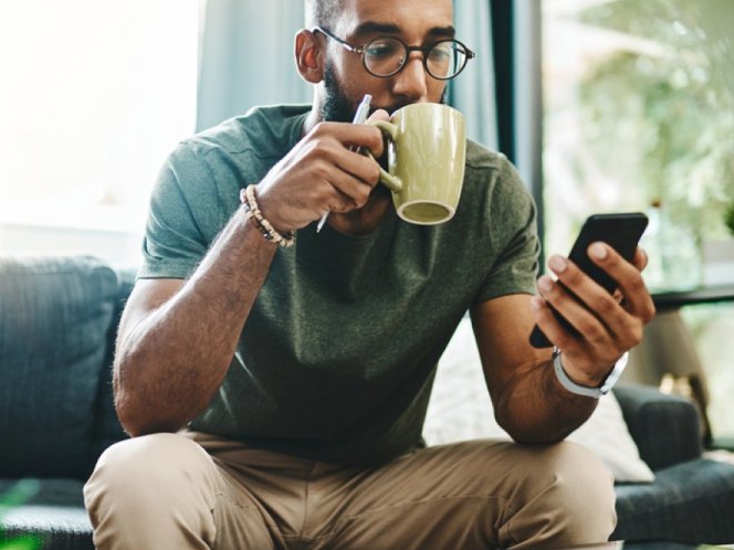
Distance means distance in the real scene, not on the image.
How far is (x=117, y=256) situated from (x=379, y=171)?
6.40 ft

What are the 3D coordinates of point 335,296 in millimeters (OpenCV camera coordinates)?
(-43, 29, 1463)

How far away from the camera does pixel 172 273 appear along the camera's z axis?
139 cm

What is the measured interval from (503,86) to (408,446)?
2138mm

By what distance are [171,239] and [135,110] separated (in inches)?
67.5

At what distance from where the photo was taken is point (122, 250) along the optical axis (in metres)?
3.00

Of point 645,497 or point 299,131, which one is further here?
point 645,497

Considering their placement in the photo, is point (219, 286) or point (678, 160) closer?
point (219, 286)

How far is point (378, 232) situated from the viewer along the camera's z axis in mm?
1493

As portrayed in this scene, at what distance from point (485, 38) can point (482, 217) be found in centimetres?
191

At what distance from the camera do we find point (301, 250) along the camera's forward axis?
148cm

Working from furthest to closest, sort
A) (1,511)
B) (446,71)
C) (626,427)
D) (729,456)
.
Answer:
(729,456) → (626,427) → (446,71) → (1,511)

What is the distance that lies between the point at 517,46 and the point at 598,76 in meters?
1.14

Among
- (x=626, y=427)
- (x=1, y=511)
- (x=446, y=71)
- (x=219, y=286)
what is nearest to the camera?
(x=1, y=511)

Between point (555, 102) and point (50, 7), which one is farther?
point (555, 102)

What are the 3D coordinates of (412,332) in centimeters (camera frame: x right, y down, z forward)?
(6, 8, 145)

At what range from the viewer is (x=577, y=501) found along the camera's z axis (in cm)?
126

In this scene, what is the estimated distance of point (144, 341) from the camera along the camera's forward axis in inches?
50.4

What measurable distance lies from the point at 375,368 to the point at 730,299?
184 cm

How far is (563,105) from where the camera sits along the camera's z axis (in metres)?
4.42

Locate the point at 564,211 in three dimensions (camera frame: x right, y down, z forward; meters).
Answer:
(0.78, -0.25, 4.26)

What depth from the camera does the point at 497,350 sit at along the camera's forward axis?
4.84 feet

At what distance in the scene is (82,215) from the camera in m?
2.99
